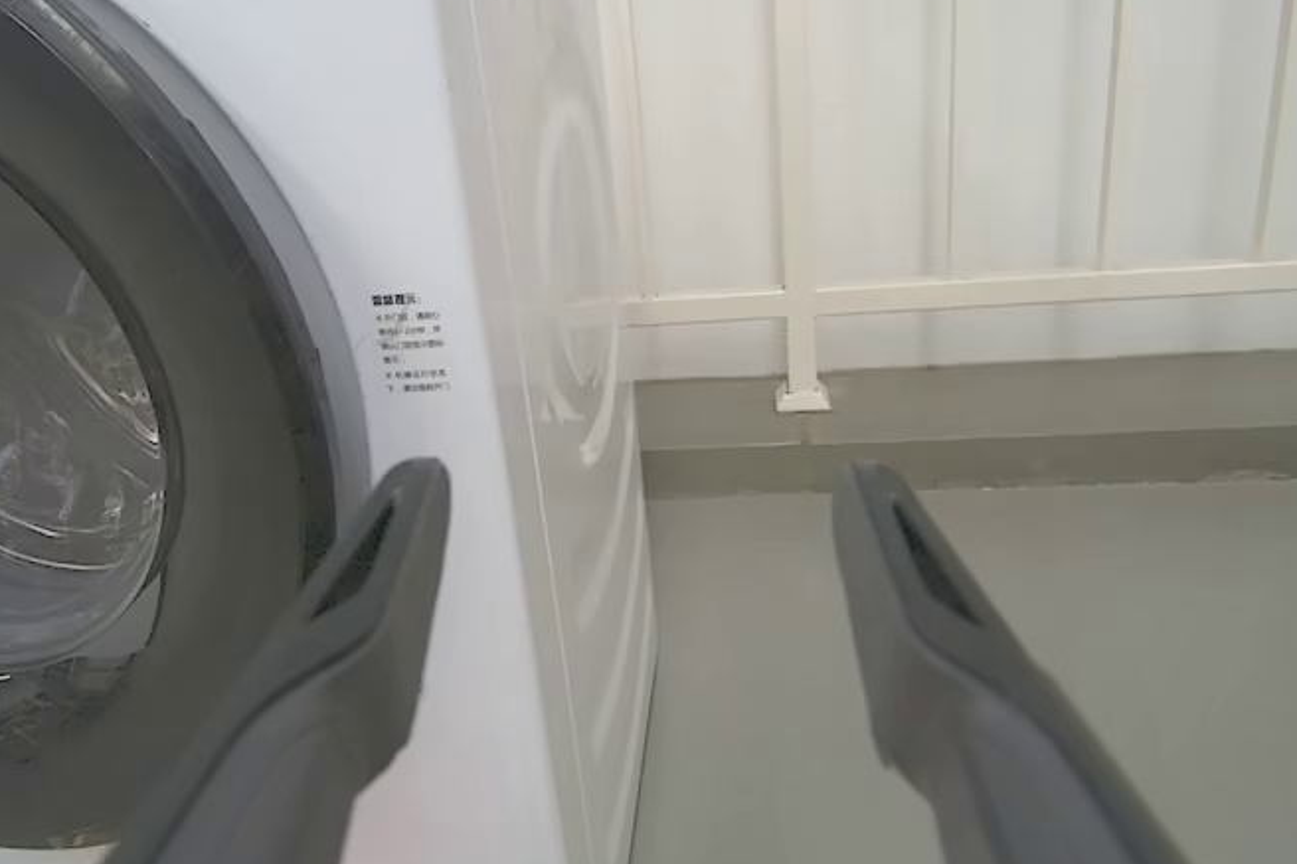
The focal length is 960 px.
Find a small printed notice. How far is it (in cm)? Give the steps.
Position in the image: (414, 354)
Endpoints: (408, 294), (414, 392)
Size in the image = sqrt((414 - 408)**2 + (392 - 294)**2) = 98 px
True size ~ 4.5 cm
Depth = focal length * true size / size in the image = 960 * 4.5 / 98 = 44.1 cm
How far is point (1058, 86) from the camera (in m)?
1.196
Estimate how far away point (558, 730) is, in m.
0.501
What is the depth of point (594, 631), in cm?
60.3
